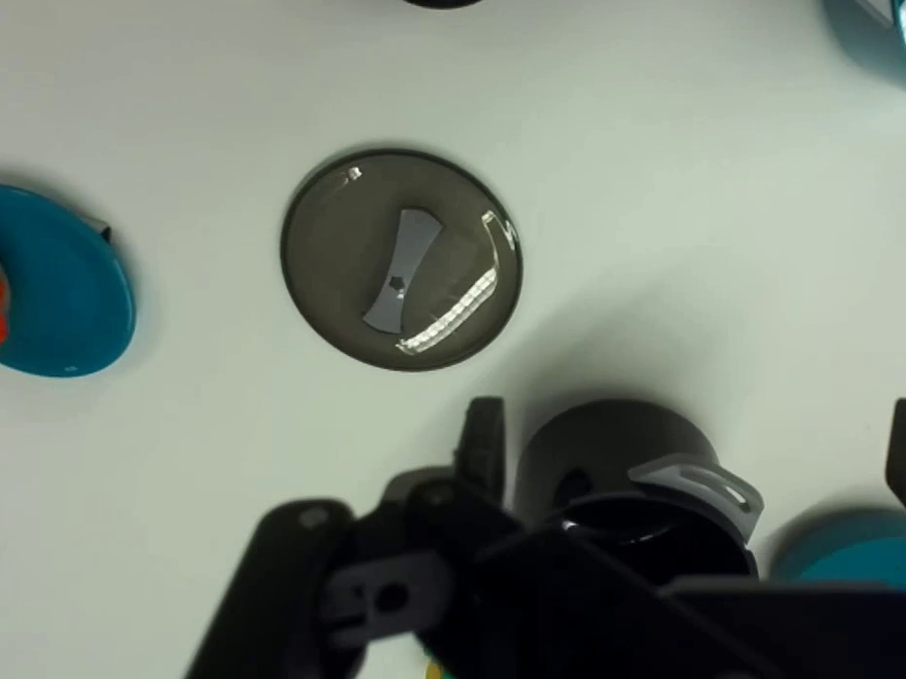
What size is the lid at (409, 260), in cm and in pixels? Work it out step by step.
True size ≈ 11.2 cm
Edge pixels: (282, 260), (520, 260)
Size in the image = 520 - 282 = 238 px
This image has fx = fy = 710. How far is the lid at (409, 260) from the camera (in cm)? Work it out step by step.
Distance = focal length · true size / size in the image = 710 · 11.2 / 238 = 33.4 cm
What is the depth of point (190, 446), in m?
0.391
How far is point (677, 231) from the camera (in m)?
0.342
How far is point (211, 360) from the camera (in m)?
0.365
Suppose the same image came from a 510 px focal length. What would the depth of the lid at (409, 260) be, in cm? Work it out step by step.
Distance = focal length · true size / size in the image = 510 · 11.2 / 238 = 24.0 cm
